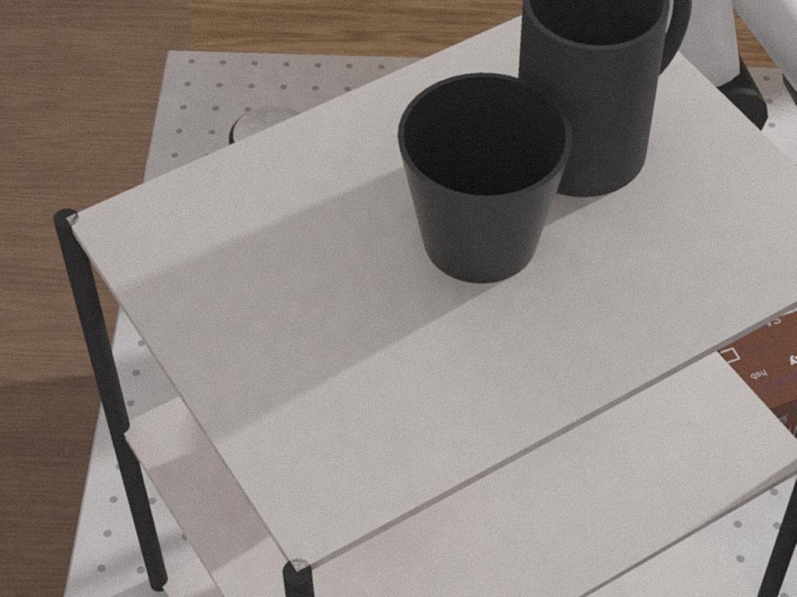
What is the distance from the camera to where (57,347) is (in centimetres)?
226.0

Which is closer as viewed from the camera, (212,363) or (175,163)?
(212,363)

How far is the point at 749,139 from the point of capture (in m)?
0.93

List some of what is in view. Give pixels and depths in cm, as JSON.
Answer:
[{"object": "cup", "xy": [483, 158], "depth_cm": 88.6}]

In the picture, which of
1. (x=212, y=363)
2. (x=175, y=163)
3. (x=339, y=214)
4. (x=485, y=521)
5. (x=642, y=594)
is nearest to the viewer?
(x=212, y=363)

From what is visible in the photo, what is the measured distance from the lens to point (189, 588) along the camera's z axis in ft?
3.99

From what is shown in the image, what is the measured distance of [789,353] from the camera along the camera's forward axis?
4.146 ft

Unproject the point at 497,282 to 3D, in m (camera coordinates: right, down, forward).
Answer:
(0.051, -0.008, 0.873)

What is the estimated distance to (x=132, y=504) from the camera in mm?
1125

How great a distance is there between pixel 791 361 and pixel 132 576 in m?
0.51

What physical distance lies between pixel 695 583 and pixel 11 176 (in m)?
1.50

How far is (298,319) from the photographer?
0.86m

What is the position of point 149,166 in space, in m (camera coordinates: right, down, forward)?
(-0.215, -0.114, 1.473)

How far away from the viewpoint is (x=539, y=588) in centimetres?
99.0

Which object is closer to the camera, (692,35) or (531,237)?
(531,237)

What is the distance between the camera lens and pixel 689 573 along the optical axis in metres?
1.22

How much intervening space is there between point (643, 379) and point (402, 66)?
0.76m

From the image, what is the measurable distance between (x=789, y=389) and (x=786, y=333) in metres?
0.05
